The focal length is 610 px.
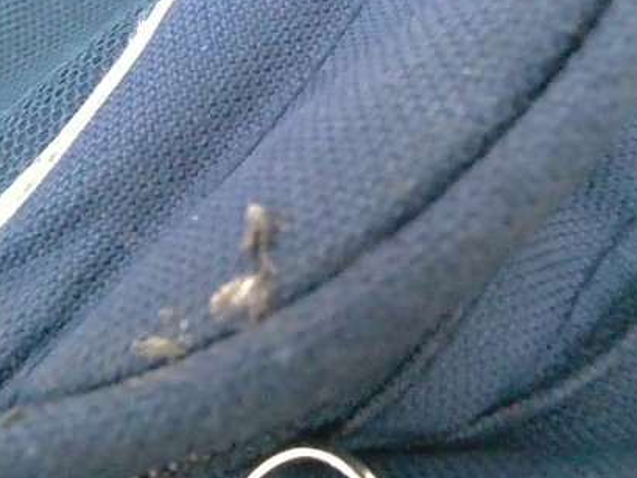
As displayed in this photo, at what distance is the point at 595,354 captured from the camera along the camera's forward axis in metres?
0.075

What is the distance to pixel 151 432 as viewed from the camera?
6.1 cm

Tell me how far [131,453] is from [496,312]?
0.044m

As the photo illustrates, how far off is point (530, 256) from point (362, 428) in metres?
0.029

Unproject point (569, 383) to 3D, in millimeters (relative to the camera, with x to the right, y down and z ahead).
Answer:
(30, 17, 74)

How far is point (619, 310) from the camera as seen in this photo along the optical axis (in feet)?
0.247

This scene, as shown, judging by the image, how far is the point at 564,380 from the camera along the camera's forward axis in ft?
0.243

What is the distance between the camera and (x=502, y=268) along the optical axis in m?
0.074

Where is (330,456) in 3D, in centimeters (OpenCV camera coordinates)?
(0.1, 2.4, 6.9)

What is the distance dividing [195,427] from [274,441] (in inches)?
0.48

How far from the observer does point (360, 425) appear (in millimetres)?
73

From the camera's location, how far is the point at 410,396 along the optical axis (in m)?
0.074

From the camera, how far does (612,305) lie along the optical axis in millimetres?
75

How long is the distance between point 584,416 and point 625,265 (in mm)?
19

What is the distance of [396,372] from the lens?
73mm

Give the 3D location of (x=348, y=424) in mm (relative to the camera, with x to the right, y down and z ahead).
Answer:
(3, 22, 73)
